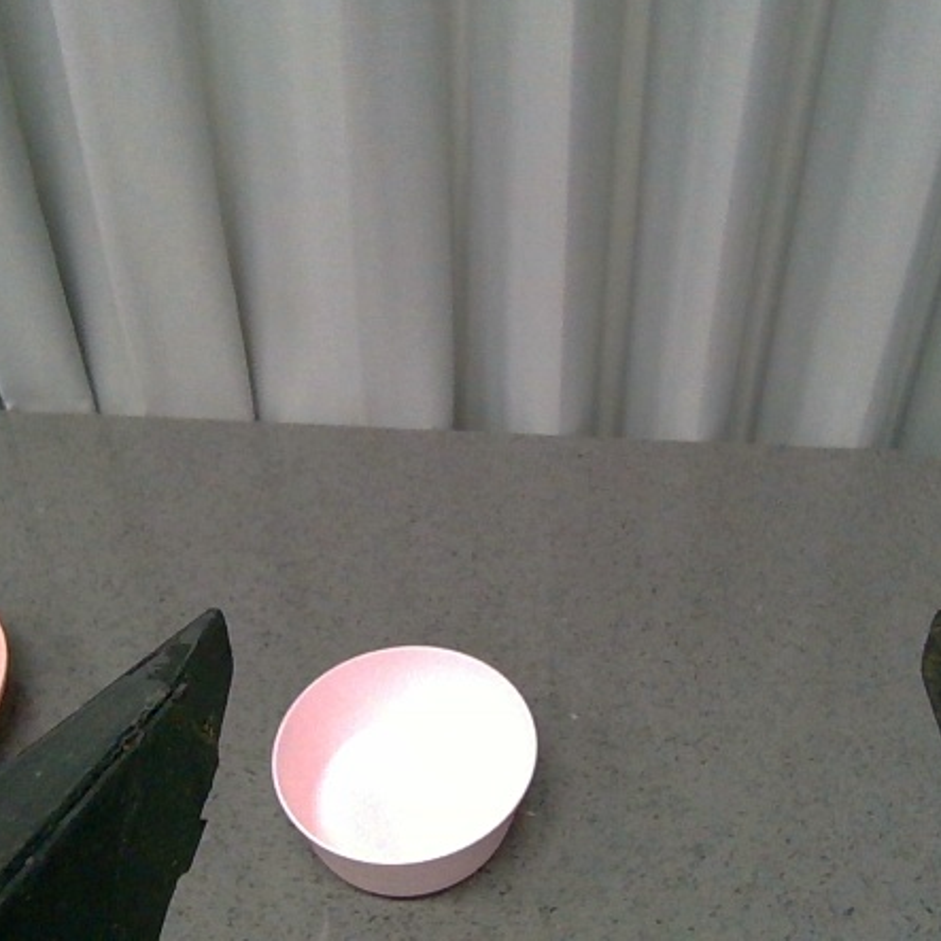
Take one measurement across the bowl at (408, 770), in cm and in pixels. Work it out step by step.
True size ~ 11.7 cm
Edge pixels: (322, 677), (494, 850)
Apparent size = sqrt((494 - 322)**2 + (850 - 677)**2) = 244 px
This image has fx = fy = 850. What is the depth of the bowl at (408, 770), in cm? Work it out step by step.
Distance = focal length * true size / apparent size = 850 * 11.7 / 244 = 40.8 cm
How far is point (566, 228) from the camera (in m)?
0.646
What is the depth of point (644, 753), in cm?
44.5
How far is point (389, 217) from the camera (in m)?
0.649
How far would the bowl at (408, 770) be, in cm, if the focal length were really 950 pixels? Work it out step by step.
Distance = focal length * true size / apparent size = 950 * 11.7 / 244 = 45.6 cm
